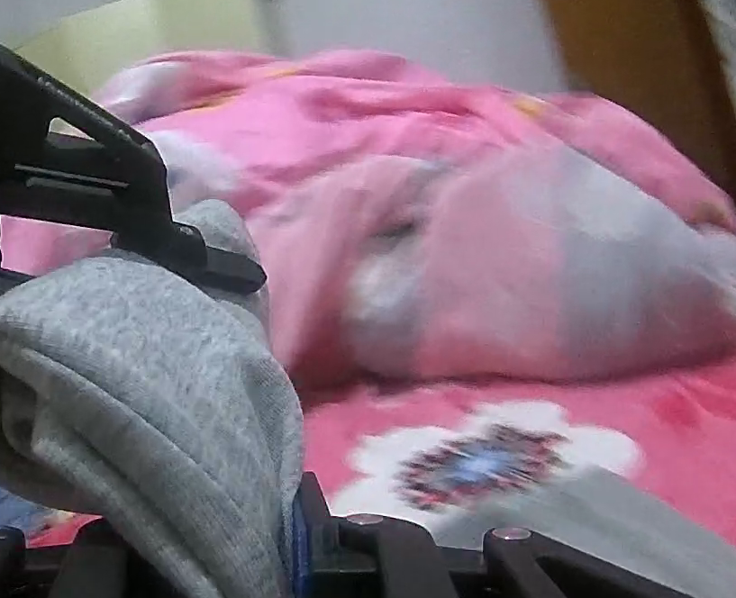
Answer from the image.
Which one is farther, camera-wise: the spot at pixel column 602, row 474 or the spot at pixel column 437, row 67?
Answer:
The spot at pixel column 437, row 67.
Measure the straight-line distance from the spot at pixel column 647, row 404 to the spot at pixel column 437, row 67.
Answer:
2151 mm.
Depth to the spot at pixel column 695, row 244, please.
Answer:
570 mm.
